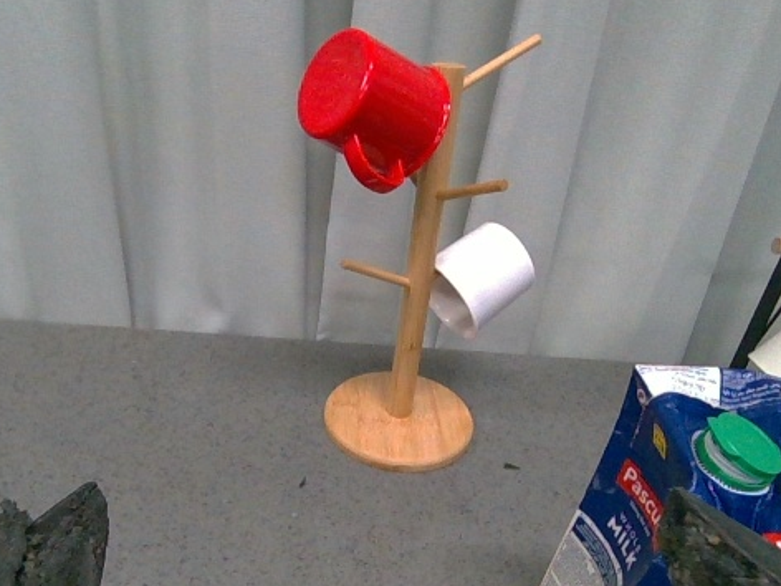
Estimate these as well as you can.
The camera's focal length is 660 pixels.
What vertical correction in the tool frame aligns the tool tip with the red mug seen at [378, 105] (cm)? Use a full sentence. Viewed through the wrist-mounted camera, the red mug seen at [378, 105] is displaced vertically from the gripper's boresight by 2.0 centimeters up.
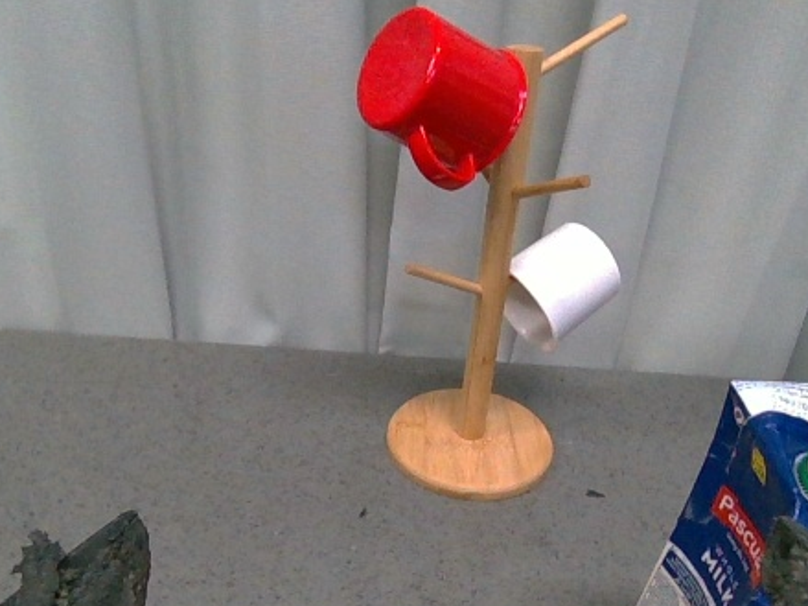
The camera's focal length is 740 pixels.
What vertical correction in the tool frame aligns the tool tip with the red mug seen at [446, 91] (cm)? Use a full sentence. Viewed through the wrist-mounted camera, the red mug seen at [446, 91] is displaced vertically from the gripper's boresight by 2.0 centimeters up.
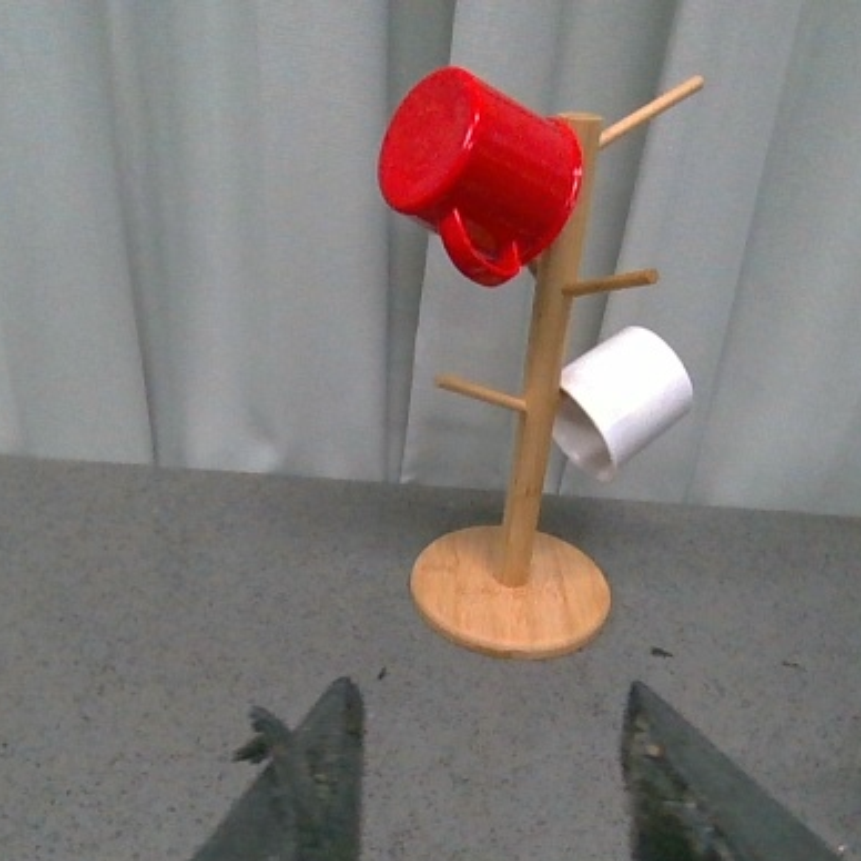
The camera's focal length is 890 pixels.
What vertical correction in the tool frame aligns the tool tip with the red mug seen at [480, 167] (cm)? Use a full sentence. Viewed through the wrist-mounted camera, the red mug seen at [480, 167] is displaced vertically from the gripper's boresight by 2.0 centimeters up.
